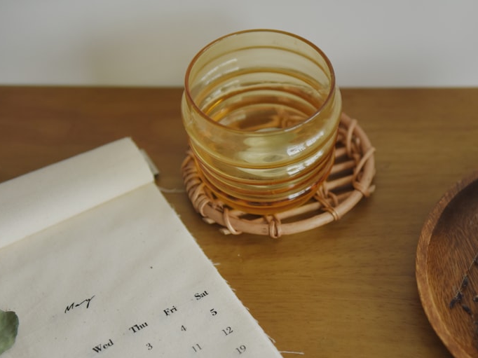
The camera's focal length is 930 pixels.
> Checking: how far is the woven rattan trivet from my camera right now? (in cm) Leave out the unit.
63.6
> Checking: how far is the glass rim from my camera right now? (in cm) Leave out the unit.
57.1
> Checking: how far is the point at (x=233, y=221) from my camera right now? (in cm) Leave out the unit.
61.8
> Checking: how far is the clear glass container from my camera right now? (in cm) Leave out the unit.
66.5
> Checking: how far is the point at (x=30, y=150) from my camera right now? (in cm) Leave out the unit.
68.0
> Checking: how far is the point at (x=296, y=74) from my camera right now? (in cm) Leave out the unit.
64.5
> At what distance from the camera does the point at (x=50, y=98) appear? (in cm) Leave out the unit.
72.0
